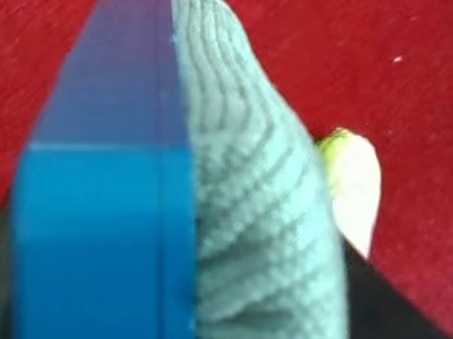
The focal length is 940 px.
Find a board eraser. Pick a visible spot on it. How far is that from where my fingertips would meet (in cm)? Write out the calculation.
Where the fingertips would meet: at (154, 248), depth ≈ 12.0 cm
Board eraser: at (105, 193), depth ≈ 7.1 cm
Ahead = object depth − fingertip depth = 7.1 − 12.0 = -4.9 cm
Right of the fingertips ≈ -0.5 cm
Down from the fingertips ≈ -1.6 cm
Total distance = √(ahead² + right² + down²) = √((-4.9)² + (-0.5)² + (-1.6)²) = 5.2 cm
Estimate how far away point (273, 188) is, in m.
0.078
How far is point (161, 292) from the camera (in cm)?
7.1
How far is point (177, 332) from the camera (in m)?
0.072
